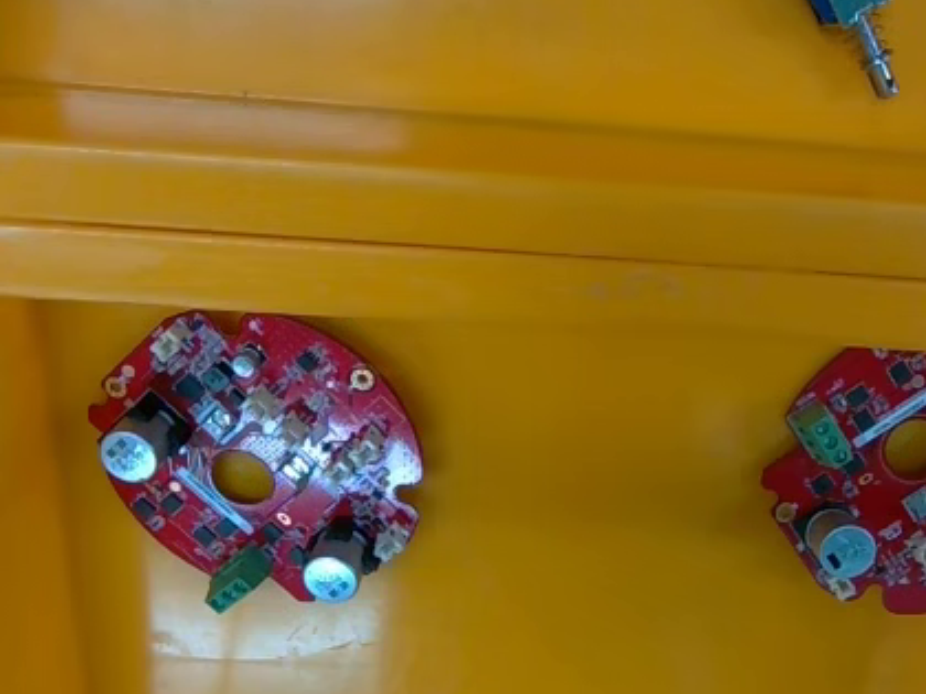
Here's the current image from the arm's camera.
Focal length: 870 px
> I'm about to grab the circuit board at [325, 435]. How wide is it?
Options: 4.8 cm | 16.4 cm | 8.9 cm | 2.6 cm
8.9 cm
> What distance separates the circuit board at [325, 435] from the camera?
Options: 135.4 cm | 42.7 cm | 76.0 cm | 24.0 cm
24.0 cm
